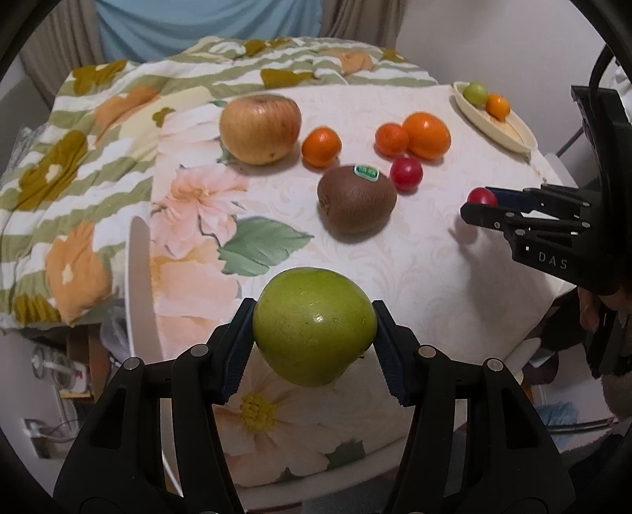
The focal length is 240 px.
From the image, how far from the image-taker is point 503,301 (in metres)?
0.168

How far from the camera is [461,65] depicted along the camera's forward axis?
29.75 inches

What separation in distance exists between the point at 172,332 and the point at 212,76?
802mm

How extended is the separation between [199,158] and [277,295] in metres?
0.189

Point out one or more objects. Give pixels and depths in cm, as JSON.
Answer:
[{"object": "green apple", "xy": [314, 324], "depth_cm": 8.4}]

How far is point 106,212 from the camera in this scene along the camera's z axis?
0.378 meters

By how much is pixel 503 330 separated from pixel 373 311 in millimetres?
157

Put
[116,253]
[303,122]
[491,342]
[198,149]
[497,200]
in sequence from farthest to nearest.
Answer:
1. [116,253]
2. [303,122]
3. [198,149]
4. [497,200]
5. [491,342]

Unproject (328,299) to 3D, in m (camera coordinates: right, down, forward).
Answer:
(0.005, 0.022, 0.090)

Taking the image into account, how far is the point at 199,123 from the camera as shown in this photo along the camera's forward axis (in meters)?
0.242

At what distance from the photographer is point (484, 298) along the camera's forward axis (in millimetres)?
169

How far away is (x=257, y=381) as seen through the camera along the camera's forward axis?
13.1cm

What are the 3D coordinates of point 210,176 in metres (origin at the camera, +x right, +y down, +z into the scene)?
(-0.094, -0.060, 0.203)

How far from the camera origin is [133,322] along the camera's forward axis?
4.03 inches

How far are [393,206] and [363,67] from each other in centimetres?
89.9

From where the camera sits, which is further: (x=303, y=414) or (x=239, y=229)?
(x=239, y=229)

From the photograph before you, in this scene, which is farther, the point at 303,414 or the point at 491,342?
the point at 491,342

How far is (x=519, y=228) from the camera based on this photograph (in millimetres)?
117
